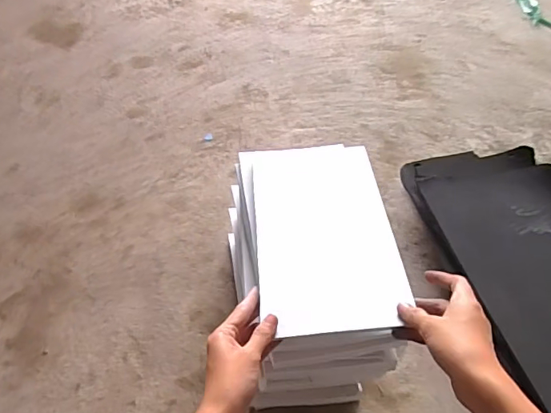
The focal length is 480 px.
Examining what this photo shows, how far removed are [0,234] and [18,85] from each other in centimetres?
39.9

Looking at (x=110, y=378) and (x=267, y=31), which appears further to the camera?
(x=267, y=31)

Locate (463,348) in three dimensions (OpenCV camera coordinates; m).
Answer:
(0.145, 0.110, 0.384)

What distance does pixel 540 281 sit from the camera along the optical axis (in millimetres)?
741

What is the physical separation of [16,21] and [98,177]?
1.939ft

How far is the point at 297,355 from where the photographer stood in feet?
1.711

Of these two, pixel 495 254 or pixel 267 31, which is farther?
pixel 267 31

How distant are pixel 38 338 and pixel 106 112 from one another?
49.1 centimetres

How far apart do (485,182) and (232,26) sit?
0.718m

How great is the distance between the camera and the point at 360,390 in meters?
0.660

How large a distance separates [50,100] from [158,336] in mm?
598

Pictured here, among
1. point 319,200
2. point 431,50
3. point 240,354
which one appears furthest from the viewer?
point 431,50

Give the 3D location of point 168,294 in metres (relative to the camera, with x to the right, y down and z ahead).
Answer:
(-0.170, 0.141, 0.751)

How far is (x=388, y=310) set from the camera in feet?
1.563

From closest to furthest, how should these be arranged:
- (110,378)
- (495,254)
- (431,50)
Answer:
(110,378), (495,254), (431,50)

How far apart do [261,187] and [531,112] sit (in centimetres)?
72.7

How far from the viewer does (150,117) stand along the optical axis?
3.257 feet

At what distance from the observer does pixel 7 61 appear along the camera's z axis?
3.508 feet

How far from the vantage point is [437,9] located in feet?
4.158

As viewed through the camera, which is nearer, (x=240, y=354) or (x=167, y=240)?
(x=240, y=354)

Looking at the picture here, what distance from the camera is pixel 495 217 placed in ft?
2.633

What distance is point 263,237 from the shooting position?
0.546m

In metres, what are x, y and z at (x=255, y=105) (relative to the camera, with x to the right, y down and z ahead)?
(-0.043, -0.217, 1.027)
